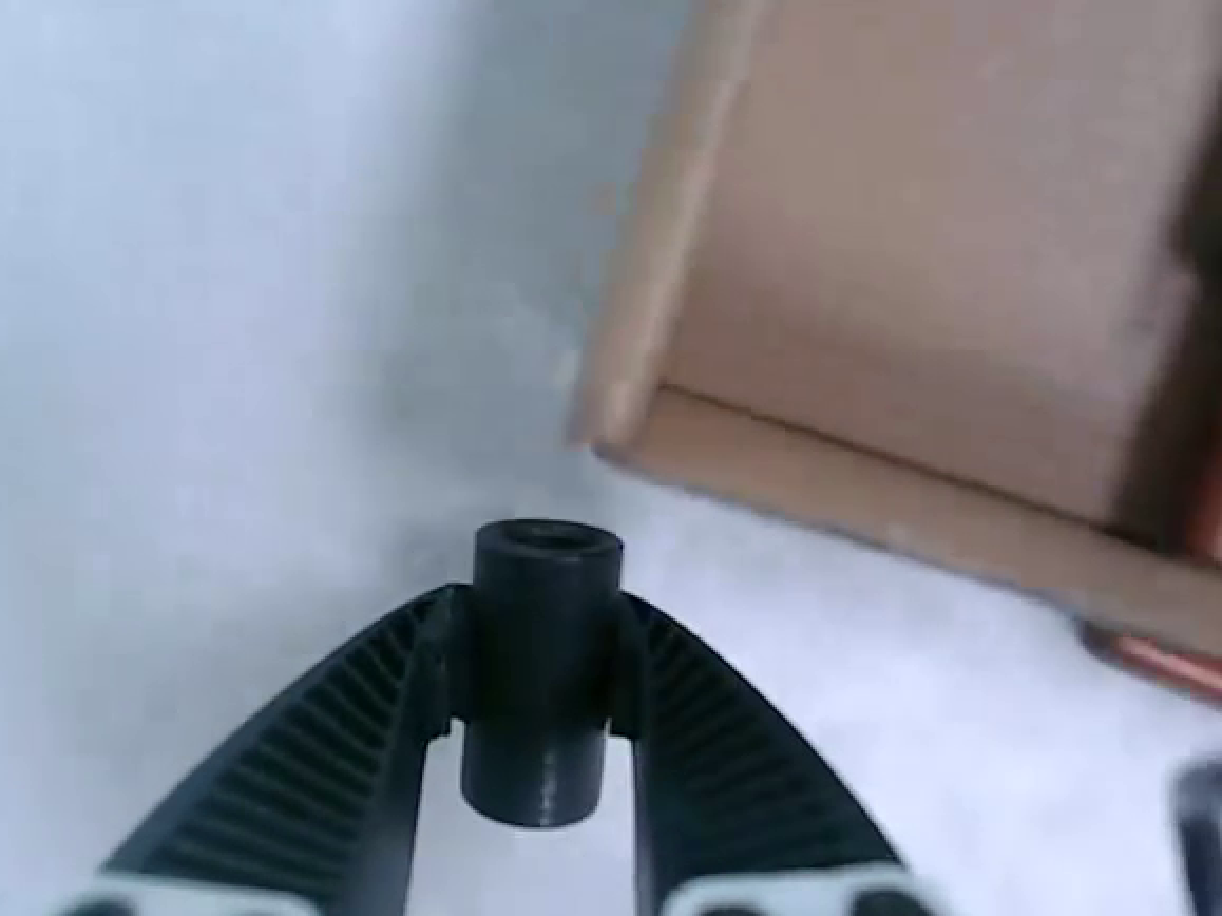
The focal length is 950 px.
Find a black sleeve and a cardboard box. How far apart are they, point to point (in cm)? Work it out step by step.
Black sleeve: pixel (539, 676), depth ~ 12.0 cm
Cardboard box: pixel (887, 298), depth ~ 12.4 cm
Difference across the image ~ 6.6 cm
Depth difference = 12.4 - 12.0 = 0.4 cm
Total distance = sqrt(difference across the image**2 + depth difference**2) = sqrt(6.6**2 + 0.4**2) = 6.6 cm
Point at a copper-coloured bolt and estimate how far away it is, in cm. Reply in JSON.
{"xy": [1159, 663], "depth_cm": 12.4}
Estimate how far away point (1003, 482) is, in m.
0.127
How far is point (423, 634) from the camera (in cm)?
11.8
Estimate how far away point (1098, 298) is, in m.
0.121
